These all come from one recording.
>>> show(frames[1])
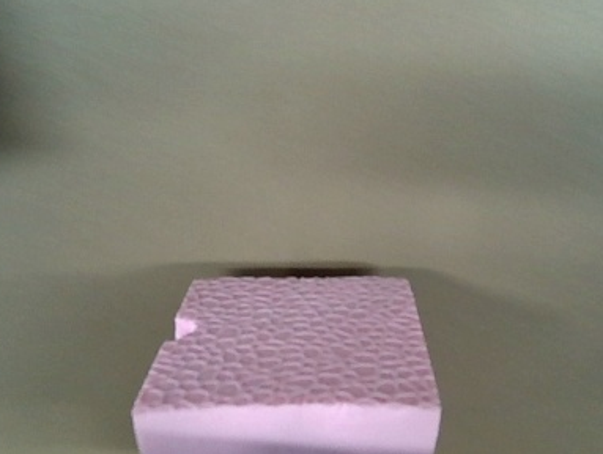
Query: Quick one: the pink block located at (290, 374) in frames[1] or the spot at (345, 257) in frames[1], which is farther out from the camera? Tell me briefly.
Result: My answer is the spot at (345, 257) in frames[1].
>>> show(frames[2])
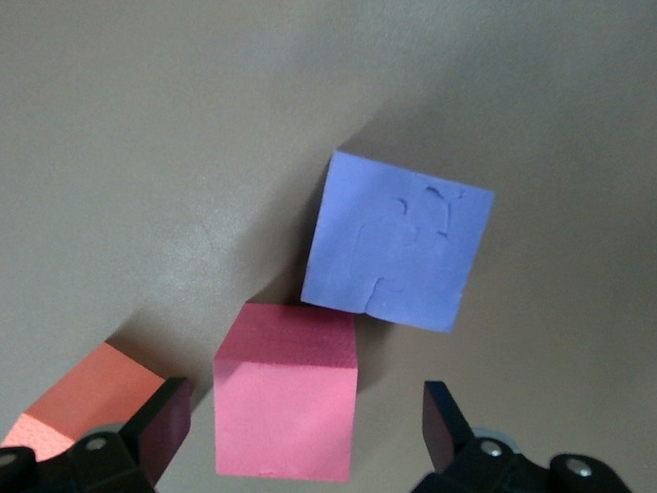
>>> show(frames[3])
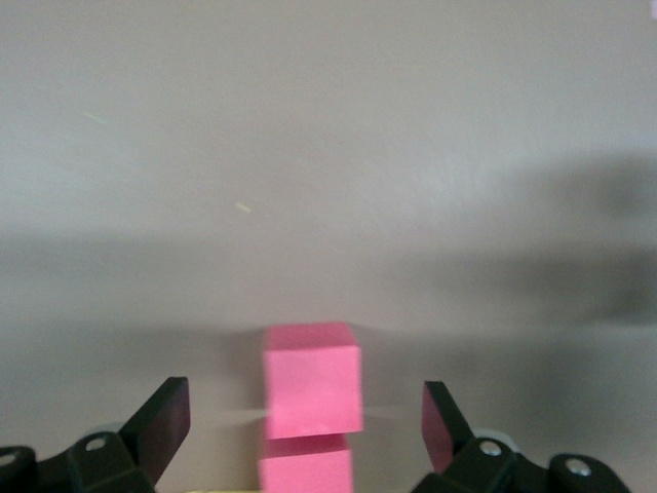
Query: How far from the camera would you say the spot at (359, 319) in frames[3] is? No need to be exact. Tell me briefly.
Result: Roughly 313 millimetres.
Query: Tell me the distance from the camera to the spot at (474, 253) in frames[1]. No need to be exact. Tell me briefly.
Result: I'd say 183 millimetres.
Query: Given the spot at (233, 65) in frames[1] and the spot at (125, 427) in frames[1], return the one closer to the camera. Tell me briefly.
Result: The spot at (233, 65) in frames[1] is in front.
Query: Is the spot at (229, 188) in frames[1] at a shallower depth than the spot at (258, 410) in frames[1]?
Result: Nope
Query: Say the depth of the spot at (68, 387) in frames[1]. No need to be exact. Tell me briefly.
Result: Depth: 202 millimetres.
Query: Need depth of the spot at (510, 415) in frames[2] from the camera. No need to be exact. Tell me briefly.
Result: Somewhere near 239 millimetres.
